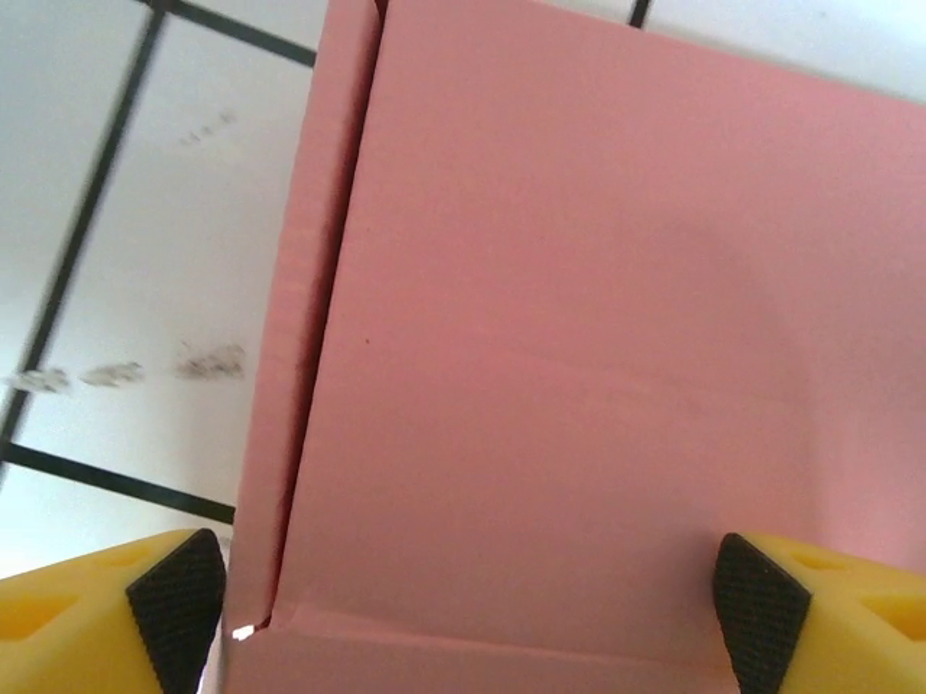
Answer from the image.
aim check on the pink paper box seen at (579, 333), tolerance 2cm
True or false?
False
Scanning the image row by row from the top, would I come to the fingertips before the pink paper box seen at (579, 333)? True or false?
False
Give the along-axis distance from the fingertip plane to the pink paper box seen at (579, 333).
1.1cm
